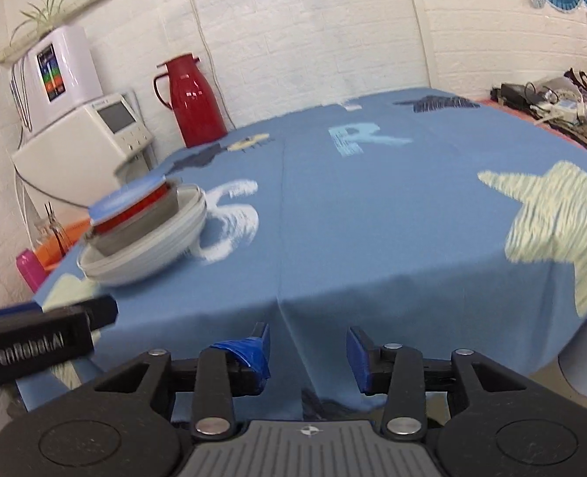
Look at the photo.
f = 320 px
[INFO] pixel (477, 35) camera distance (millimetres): 825
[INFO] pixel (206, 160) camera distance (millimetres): 722
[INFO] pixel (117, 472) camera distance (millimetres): 36
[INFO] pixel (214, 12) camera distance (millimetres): 828
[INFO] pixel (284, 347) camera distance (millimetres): 254
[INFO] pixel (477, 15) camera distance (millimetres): 784
